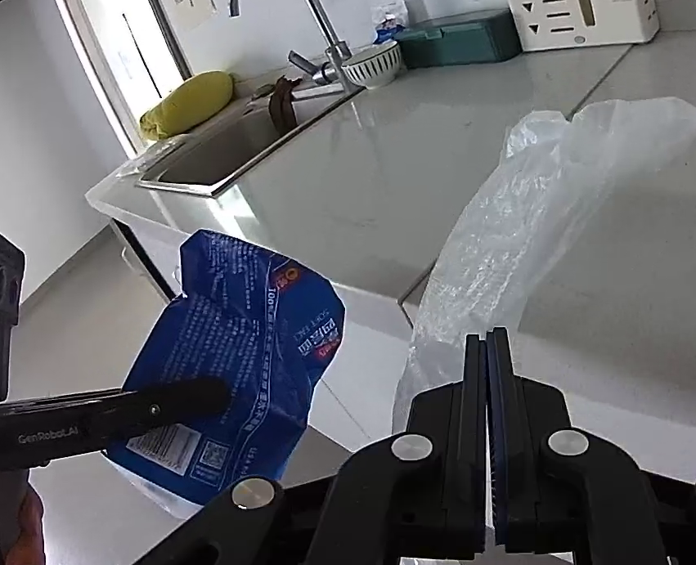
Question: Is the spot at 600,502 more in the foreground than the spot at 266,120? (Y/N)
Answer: Y

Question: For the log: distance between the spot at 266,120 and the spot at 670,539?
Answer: Estimated: 1.355 m.

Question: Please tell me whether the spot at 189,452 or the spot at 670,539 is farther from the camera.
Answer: It would be the spot at 189,452.

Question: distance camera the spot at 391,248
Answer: Roughly 0.396 m.

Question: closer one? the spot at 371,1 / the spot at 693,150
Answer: The spot at 693,150.

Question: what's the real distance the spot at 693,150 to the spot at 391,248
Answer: roughly 0.256 m

